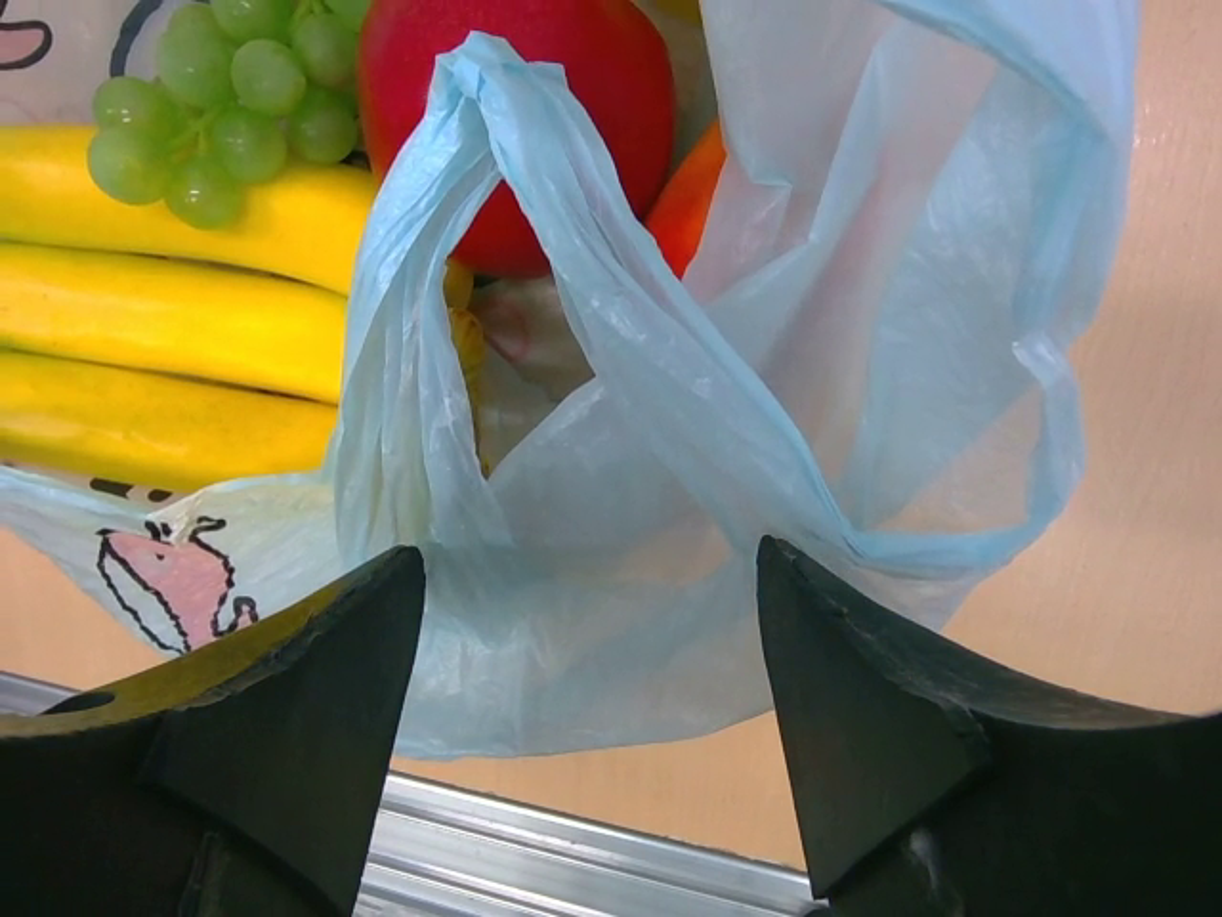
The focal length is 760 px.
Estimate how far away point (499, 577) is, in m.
0.157
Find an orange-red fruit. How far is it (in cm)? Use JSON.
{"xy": [608, 46], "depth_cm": 15.9}
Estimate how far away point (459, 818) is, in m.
0.298
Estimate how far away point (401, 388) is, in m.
0.143
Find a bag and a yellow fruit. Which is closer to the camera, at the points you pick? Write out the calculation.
Bag: pixel (867, 170), depth ≈ 16.6 cm
Yellow fruit: pixel (86, 419), depth ≈ 20.1 cm
Compare the depths: 16.6 < 20.1
Answer: bag
